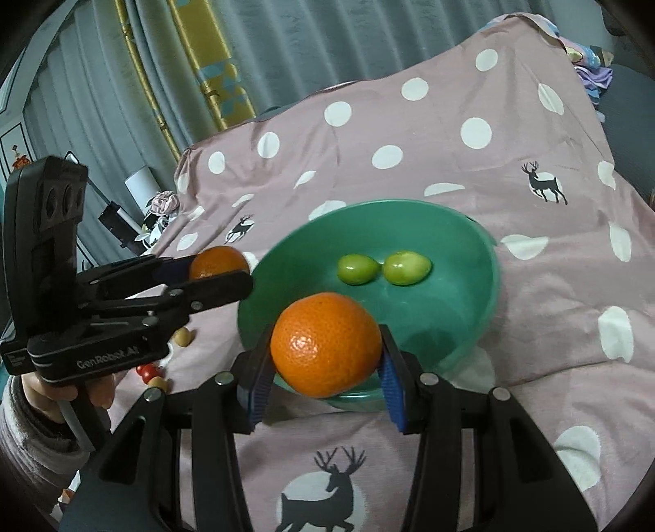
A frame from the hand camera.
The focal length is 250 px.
how far behind the bright orange at (326, 344), depth-wise, is the point at (312, 210)?
About 371 mm

Camera-to-point at (483, 268) range?
About 162 mm

What's the range from the camera to the point at (322, 413)?
About 181 mm

I'm trying to tell which is farther from the camera, the point at (207, 129) or the point at (446, 268).
The point at (207, 129)

Depth to the point at (540, 314), please.
About 172 mm

Find the depth of the point at (400, 209).
About 247 mm

What's the spatial distance between the point at (312, 210) and the point at (446, 268)?
About 288 mm

